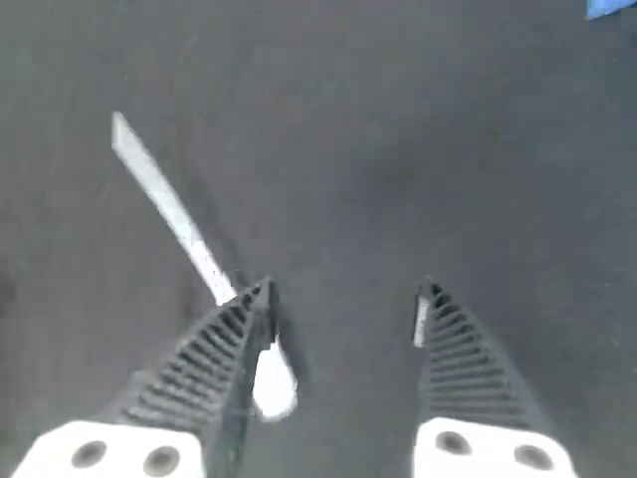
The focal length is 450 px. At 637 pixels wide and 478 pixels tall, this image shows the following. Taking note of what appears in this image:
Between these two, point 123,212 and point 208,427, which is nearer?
point 208,427

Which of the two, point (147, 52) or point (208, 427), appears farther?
point (147, 52)

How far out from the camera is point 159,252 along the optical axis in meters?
0.200

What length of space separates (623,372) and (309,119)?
18.0 cm

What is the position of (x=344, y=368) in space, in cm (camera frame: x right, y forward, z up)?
(1.4, 20.0, -6.0)

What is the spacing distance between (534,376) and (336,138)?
0.451ft

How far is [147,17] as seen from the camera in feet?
0.668

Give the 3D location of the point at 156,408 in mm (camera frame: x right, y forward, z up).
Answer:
(-30, 86, -33)

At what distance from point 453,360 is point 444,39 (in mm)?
161

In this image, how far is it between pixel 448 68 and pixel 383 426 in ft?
0.533

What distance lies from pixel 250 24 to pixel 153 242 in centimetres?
10.7

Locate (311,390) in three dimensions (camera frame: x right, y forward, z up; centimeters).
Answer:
(-0.1, 19.9, -7.0)

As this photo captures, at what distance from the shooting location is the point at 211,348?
3.97 inches

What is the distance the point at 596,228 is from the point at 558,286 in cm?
3.1

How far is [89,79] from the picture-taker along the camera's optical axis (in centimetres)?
20.2

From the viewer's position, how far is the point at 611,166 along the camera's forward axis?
0.204 m

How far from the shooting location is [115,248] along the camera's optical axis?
200 millimetres

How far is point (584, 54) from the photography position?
206 mm

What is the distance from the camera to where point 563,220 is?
0.203 meters

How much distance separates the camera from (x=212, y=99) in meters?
0.203
